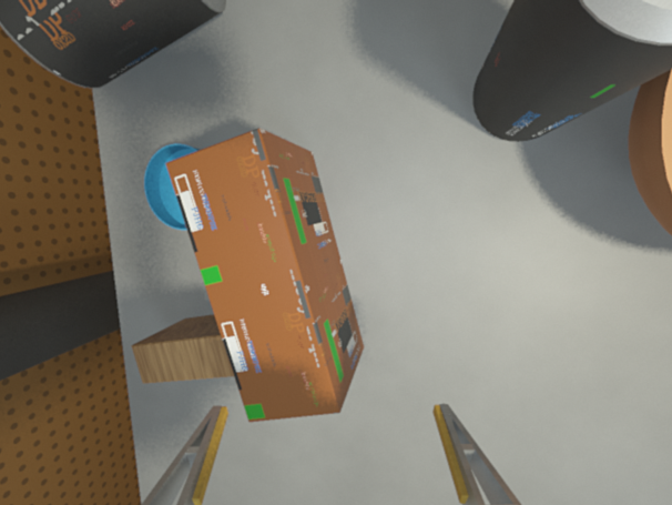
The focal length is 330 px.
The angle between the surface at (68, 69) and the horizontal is 72 deg.
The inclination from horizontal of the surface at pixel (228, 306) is 0 deg.
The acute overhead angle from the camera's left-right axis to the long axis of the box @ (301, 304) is 75 deg.
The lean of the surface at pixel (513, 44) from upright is 0 deg.
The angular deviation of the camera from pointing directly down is 16 deg.
